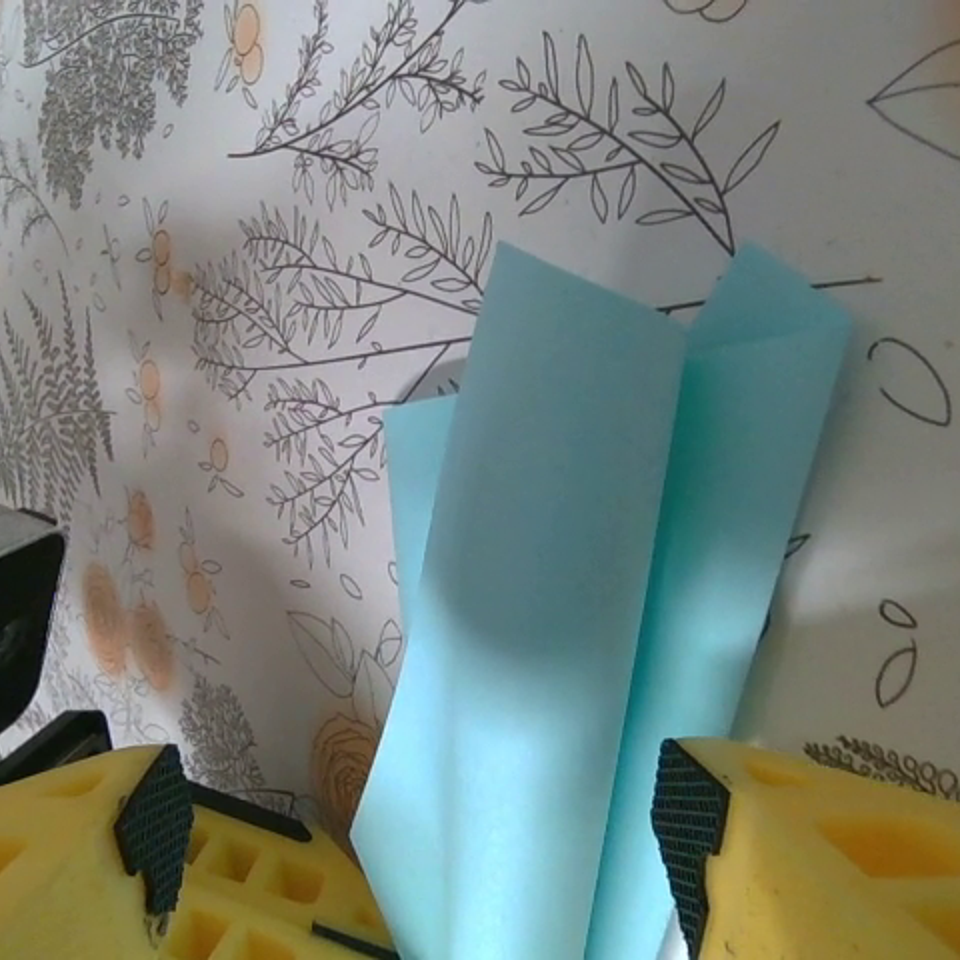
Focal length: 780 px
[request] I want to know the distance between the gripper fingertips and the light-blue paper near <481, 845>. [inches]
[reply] 0.9
